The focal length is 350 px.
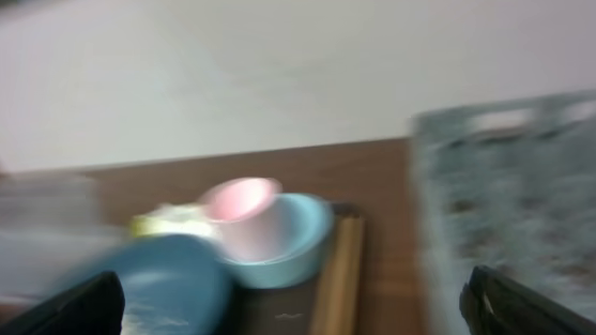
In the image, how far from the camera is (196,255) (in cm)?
36.8

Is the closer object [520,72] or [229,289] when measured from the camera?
[229,289]

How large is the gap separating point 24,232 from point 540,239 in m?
0.727

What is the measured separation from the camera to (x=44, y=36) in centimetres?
67.4

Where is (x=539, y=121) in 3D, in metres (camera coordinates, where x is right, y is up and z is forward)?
(0.274, 0.052, 0.399)

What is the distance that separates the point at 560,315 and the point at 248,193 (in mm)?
315

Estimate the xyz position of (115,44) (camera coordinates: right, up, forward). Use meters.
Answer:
(-0.347, 0.233, 0.647)

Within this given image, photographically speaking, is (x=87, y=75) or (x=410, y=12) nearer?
(x=410, y=12)

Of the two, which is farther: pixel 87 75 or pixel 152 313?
pixel 87 75

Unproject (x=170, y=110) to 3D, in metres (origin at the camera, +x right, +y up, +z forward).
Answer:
(-0.256, 0.114, 0.690)

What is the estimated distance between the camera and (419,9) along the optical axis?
1.685ft

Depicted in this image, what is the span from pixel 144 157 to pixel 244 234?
0.537m

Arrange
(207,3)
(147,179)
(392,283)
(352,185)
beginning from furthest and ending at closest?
(147,179), (207,3), (352,185), (392,283)

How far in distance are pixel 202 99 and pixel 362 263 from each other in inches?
17.93

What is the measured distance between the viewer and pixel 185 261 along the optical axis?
376mm

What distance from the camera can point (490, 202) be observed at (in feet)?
1.247

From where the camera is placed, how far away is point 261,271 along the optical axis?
331 millimetres

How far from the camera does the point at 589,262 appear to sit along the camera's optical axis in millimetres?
287

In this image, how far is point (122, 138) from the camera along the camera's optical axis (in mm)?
753

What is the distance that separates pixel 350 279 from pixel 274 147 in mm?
386

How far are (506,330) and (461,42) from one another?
533mm

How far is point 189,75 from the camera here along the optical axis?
64.4 centimetres

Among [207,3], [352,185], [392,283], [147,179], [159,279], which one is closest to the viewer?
[392,283]
